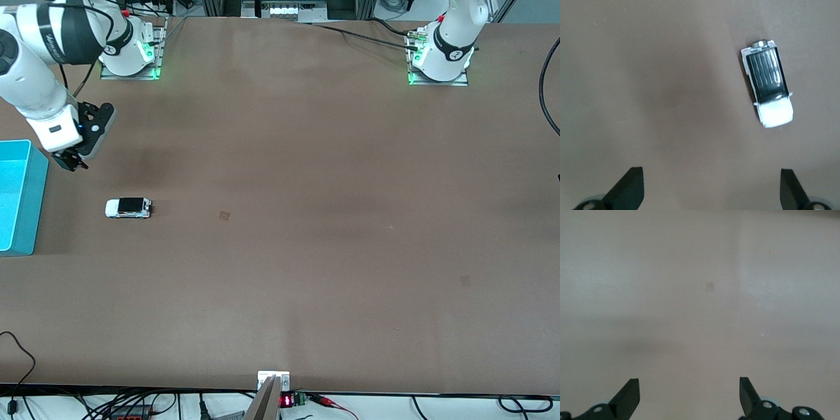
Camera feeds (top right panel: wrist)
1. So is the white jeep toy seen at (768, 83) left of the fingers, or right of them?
Right
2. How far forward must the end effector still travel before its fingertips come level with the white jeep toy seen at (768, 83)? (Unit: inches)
7.0 inches
